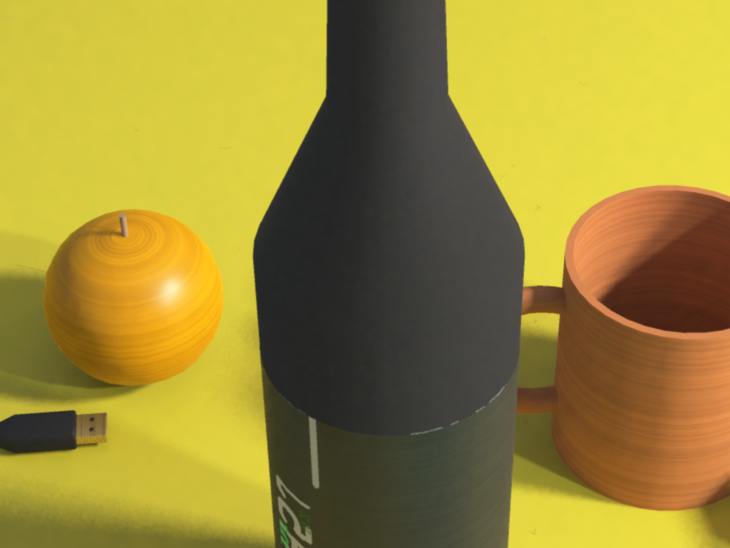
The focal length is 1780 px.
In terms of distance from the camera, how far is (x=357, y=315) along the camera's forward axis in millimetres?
469

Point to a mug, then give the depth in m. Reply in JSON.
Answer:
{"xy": [633, 376], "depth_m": 0.624}

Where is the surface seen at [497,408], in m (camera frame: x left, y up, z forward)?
(-0.038, -0.038, 0.509)

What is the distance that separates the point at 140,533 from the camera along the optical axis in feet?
2.17

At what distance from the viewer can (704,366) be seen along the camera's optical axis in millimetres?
615

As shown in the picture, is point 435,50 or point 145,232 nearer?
point 435,50

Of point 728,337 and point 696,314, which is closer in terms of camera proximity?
point 728,337

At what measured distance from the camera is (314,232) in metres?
0.47

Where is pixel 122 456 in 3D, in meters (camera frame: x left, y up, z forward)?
(0.094, -0.071, 0.691)

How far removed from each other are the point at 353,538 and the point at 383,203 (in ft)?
0.39

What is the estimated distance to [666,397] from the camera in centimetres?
62.6

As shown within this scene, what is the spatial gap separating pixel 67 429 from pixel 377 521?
0.677ft

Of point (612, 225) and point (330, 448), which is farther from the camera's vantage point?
point (612, 225)

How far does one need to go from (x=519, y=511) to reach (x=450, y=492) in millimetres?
156

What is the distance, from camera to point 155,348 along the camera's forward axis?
68.2 cm

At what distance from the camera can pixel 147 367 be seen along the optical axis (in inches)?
27.05

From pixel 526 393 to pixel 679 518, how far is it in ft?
0.24

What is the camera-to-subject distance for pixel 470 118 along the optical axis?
0.84 m
